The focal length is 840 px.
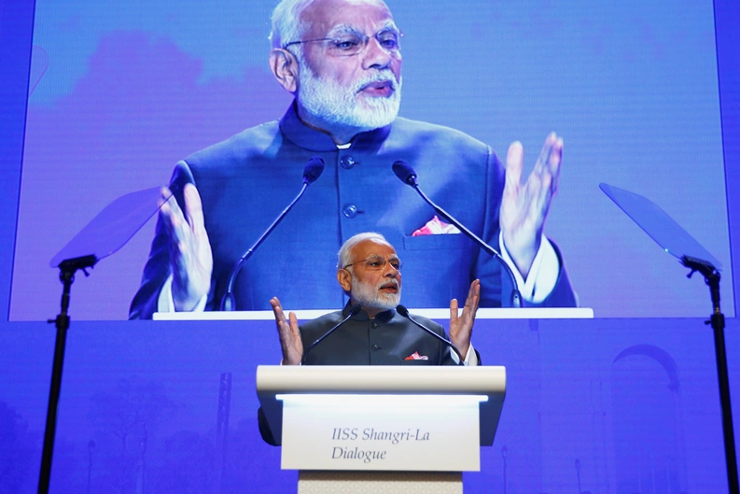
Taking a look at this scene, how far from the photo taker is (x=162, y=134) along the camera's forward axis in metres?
4.15

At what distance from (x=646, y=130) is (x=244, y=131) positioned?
194cm

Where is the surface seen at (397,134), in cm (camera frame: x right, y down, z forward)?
(13, -54, 408)

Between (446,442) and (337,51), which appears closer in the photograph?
(446,442)

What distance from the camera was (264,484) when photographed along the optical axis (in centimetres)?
380

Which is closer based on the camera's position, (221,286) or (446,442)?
(446,442)

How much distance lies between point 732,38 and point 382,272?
2.55 meters

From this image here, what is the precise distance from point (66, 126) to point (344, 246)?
6.51 feet

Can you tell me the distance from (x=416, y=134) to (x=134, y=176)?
1388mm

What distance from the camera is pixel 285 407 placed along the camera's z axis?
6.13 ft

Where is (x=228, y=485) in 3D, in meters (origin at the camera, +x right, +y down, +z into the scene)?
(-0.64, 1.08, 3.81)

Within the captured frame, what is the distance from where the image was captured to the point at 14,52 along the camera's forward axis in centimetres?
447

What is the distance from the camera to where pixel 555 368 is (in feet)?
12.5

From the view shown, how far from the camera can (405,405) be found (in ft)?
6.09

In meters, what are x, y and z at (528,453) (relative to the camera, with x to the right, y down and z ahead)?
(0.71, 0.92, 3.72)

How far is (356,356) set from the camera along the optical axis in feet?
8.93

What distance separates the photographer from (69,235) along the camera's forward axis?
13.4 ft

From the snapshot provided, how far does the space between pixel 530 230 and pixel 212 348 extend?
159 centimetres

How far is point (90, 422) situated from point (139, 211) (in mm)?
1119

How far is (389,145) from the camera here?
4.07m

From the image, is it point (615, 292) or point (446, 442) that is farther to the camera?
point (615, 292)
